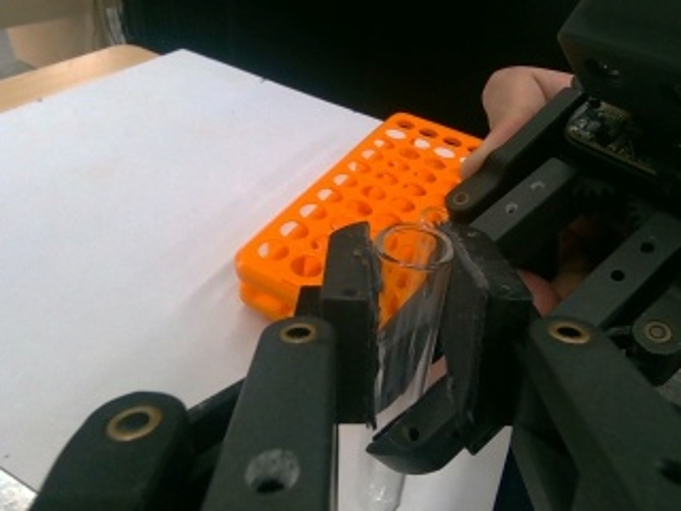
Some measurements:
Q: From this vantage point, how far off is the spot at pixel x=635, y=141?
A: Depth: 11.3 centimetres.
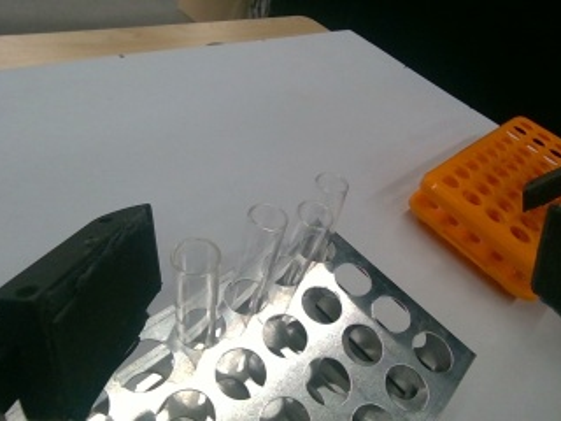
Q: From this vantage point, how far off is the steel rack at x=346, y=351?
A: Depth: 15.3 centimetres.
